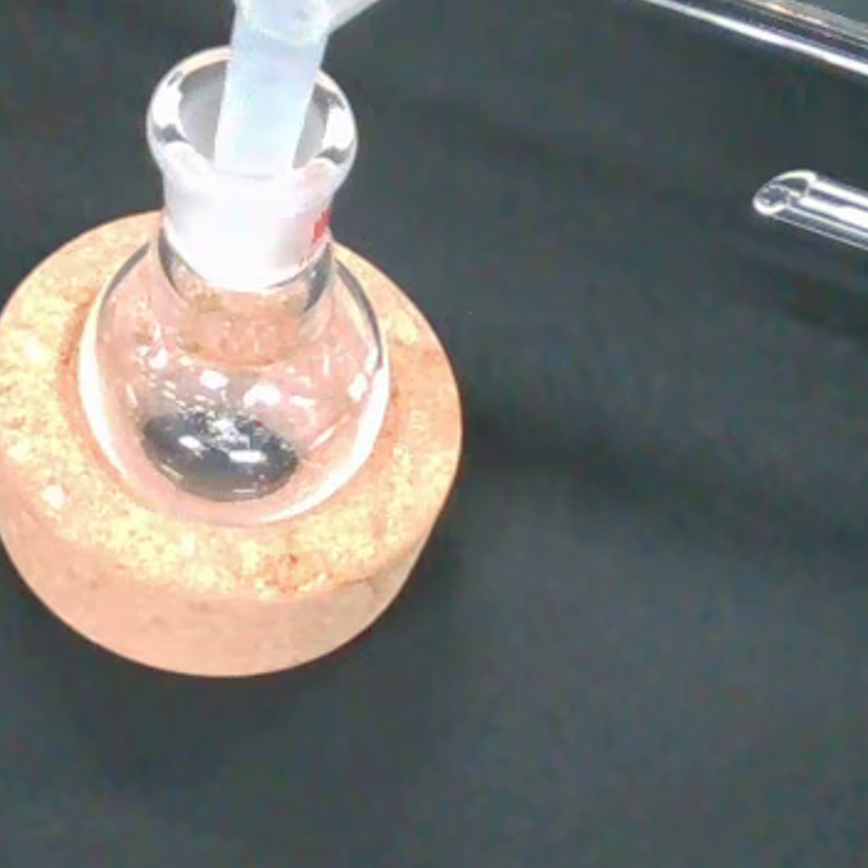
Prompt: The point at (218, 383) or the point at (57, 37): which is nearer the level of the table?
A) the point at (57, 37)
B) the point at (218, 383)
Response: A)

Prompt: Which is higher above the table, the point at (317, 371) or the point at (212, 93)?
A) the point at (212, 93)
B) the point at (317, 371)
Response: A)

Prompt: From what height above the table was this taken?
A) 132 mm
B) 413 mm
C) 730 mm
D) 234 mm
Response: D)

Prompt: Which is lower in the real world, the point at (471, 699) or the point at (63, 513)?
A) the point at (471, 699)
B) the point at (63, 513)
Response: A)

